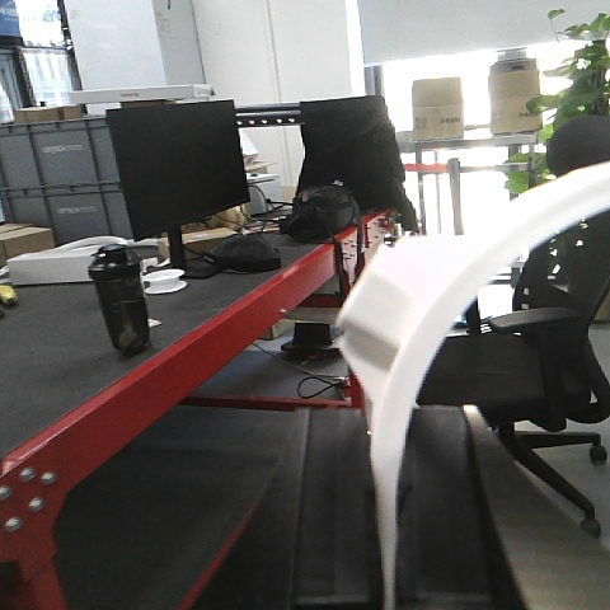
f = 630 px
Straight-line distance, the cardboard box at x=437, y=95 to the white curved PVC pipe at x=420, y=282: 3.0 m.
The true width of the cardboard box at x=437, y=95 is 0.2 m.
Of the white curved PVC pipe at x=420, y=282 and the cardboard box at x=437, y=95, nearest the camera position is the white curved PVC pipe.
